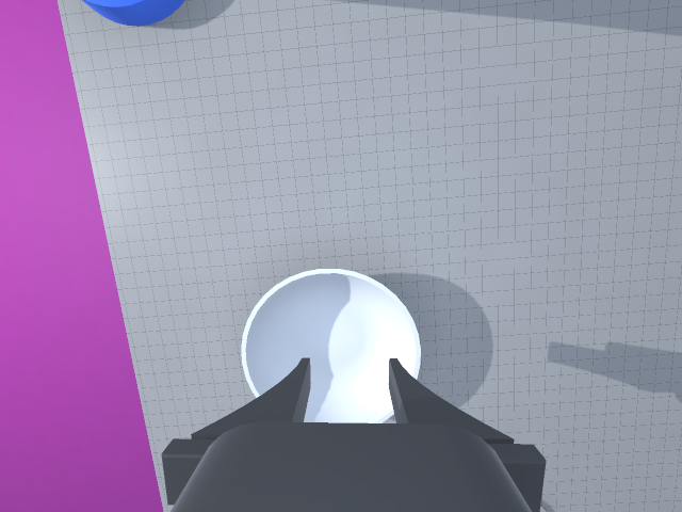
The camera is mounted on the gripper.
> How far from the camera would you say pixel (x=115, y=243) is?
A: 41.2 cm
B: 20.5 cm
B
> For this image, determine the depth of pixel (x=485, y=228).
A: 9.8 cm
B: 19.7 cm
B
> How far does pixel (x=131, y=389) sit from the bowl at (x=334, y=341)?
A: 123.5 cm
B: 249.5 cm
C: 175.5 cm
D: 354.6 cm
A
> The bowl at (x=334, y=341) closer than 12 cm to the lens?
A: No
B: Yes
A
> How far does the camera sit from pixel (x=131, y=389)?
A: 105.0 cm
B: 212.4 cm
A
